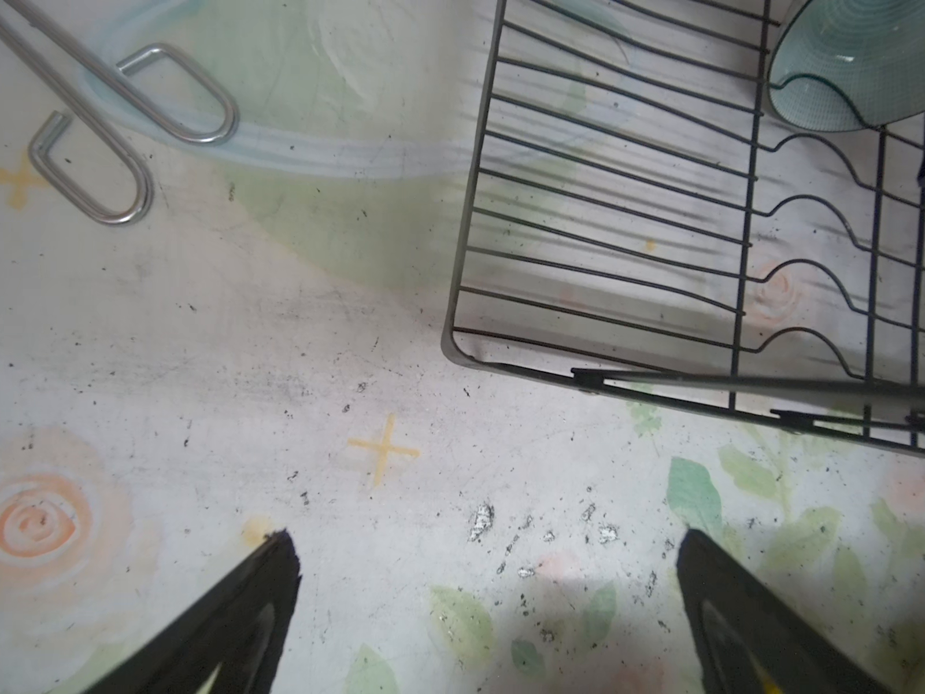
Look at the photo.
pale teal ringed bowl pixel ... (x=861, y=65)
